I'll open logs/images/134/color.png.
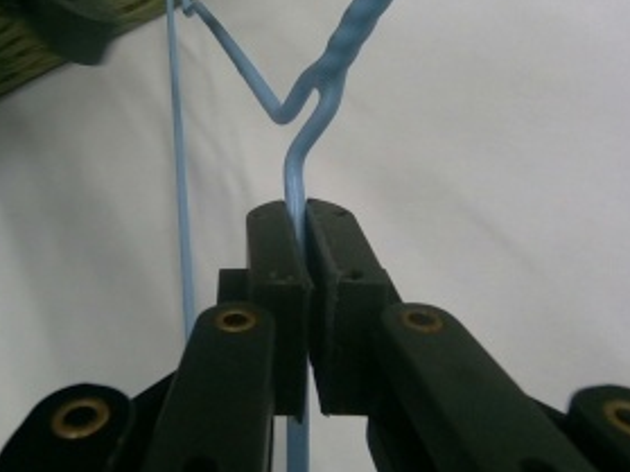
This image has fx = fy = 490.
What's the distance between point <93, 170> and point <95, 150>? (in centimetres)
1.4 centimetres
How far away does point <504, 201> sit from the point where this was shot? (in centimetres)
23.0 centimetres
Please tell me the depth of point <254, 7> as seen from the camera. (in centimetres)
30.4 centimetres
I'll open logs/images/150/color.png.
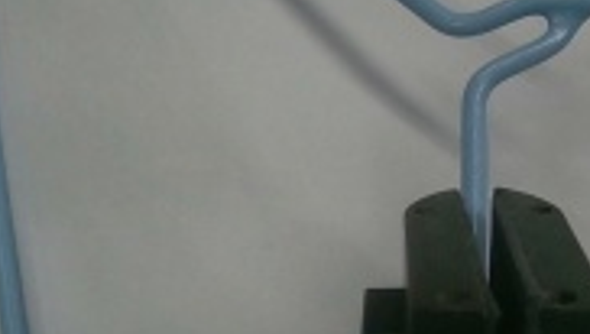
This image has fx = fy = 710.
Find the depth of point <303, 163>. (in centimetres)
15.0 centimetres
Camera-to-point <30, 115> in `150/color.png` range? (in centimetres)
16.7 centimetres
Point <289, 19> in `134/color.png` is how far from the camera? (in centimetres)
29.5 centimetres
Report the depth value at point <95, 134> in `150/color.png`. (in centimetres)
16.2 centimetres
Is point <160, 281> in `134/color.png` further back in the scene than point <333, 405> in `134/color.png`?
yes
